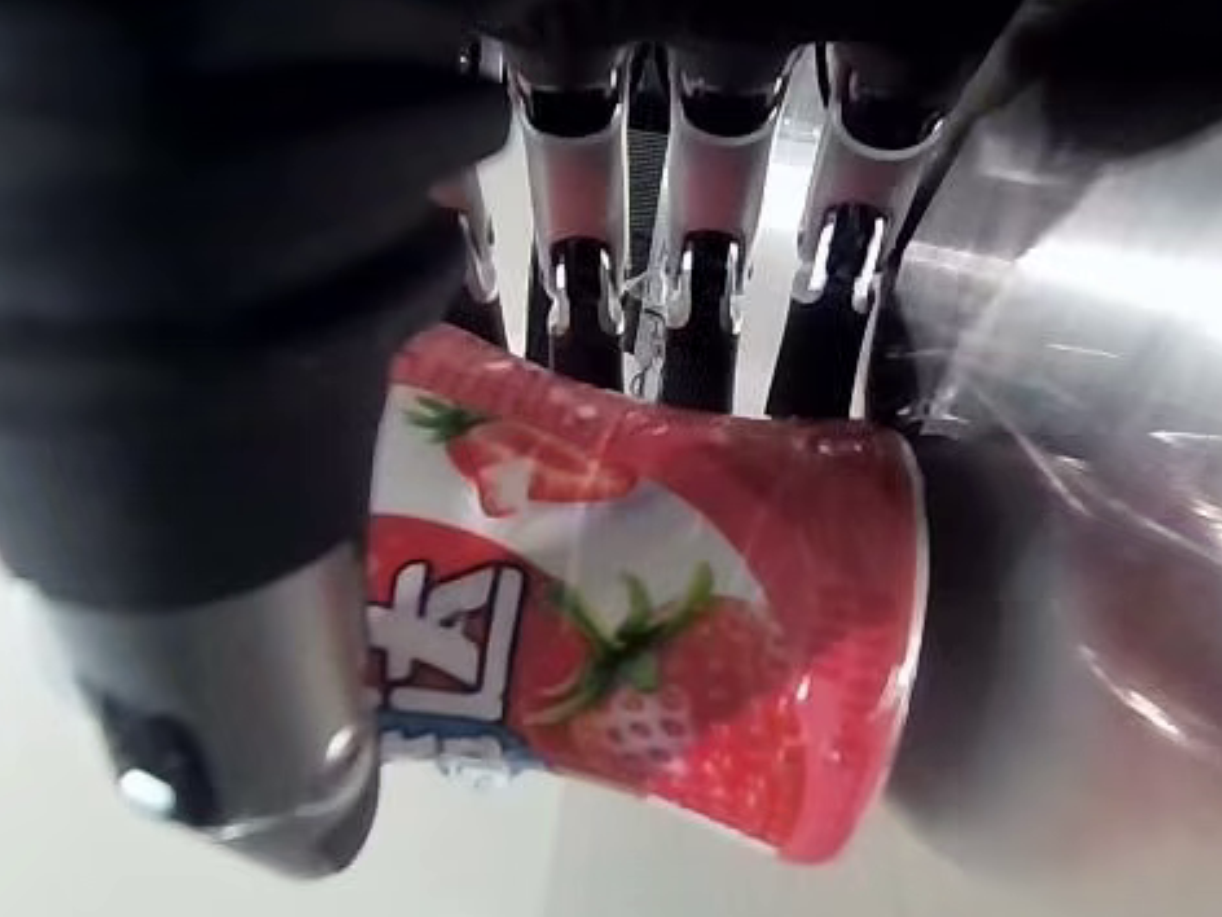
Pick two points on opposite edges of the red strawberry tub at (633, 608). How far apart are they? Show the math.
Physical size ~ 4.5 cm
Edges: (594, 779), (679, 413)
Apparent size = sqrt((679 - 594)**2 + (779 - 413)**2) = 376 px
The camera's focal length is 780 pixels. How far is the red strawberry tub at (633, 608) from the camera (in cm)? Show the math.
Depth = focal length * physical size / apparent size = 780 * 4.5 / 376 = 9.3 cm
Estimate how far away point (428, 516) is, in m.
0.093
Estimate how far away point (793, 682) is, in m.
0.087
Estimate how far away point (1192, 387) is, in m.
0.104
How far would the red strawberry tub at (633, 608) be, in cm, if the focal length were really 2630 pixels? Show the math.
Depth = focal length * physical size / apparent size = 2630 * 4.5 / 376 = 31.5 cm
